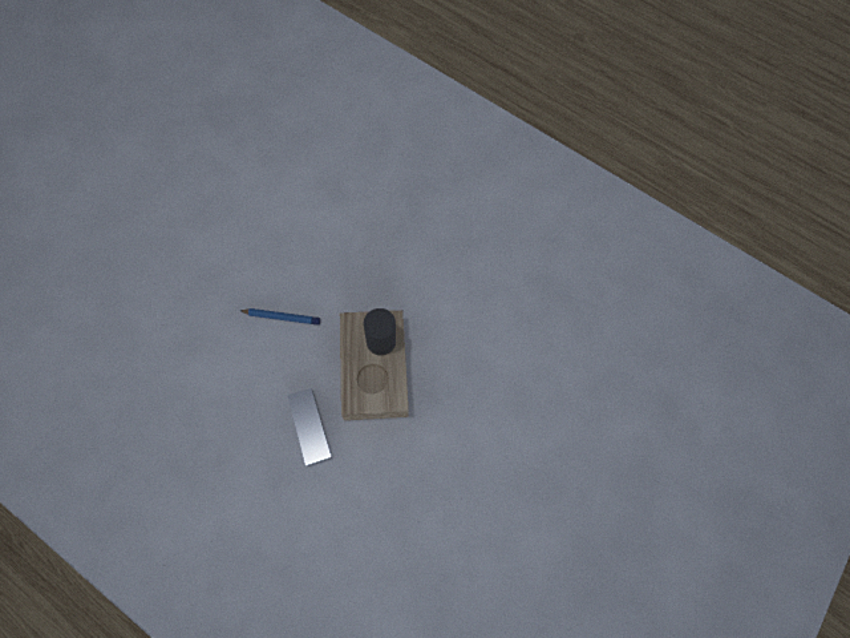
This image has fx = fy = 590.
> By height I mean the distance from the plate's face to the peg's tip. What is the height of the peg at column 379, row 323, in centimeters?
5.5 cm.
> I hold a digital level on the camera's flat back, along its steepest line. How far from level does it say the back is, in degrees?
21 deg.
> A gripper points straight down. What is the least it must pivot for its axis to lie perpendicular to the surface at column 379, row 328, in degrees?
0 deg.
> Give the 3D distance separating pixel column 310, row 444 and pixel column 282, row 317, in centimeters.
14.7 cm.
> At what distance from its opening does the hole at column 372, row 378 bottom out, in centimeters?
0.8 cm.
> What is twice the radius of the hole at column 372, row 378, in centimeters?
3.2 cm.
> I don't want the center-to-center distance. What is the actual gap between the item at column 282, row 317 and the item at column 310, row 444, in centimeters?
7.4 cm.
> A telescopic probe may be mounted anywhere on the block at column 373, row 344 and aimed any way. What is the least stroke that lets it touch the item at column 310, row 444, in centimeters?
2.3 cm.
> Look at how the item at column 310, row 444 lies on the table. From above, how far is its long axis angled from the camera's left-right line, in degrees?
71 deg.
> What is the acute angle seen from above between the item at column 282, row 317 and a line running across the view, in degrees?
7 deg.
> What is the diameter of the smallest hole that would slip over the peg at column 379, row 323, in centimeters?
3.2 cm.
